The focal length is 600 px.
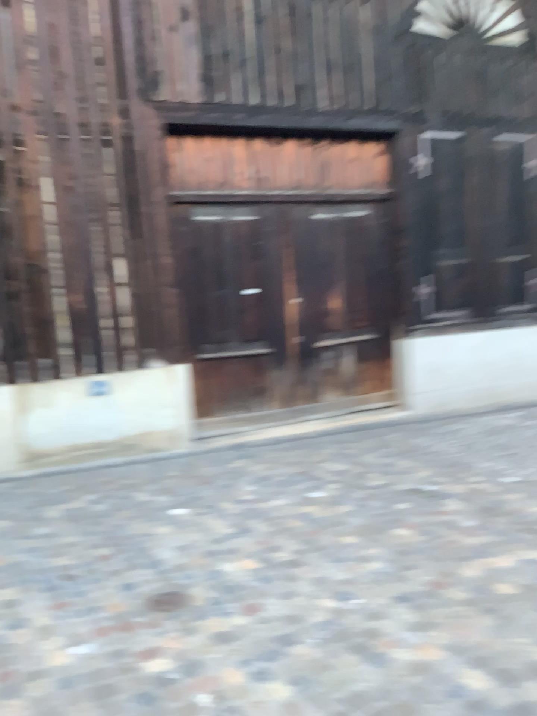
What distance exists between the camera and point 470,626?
244 cm

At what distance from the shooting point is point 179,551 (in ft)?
10.8

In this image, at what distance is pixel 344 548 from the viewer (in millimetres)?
3211

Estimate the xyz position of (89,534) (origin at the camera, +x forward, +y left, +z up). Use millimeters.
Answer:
(3551, 1048, -1085)

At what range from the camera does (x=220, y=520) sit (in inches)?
145

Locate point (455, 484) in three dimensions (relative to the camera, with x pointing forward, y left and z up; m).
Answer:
(4.13, -1.29, -0.92)

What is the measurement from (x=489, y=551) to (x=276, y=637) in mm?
1286

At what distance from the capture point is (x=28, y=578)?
9.92ft

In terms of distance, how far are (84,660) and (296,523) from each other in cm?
153

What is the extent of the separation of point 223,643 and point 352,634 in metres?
0.52

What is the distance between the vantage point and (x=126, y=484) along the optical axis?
449 centimetres

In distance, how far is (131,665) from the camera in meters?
2.30

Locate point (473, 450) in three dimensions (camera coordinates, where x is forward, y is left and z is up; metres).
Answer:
(4.94, -1.68, -0.82)

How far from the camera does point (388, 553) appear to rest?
10.2 feet

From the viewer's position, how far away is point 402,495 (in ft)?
13.0
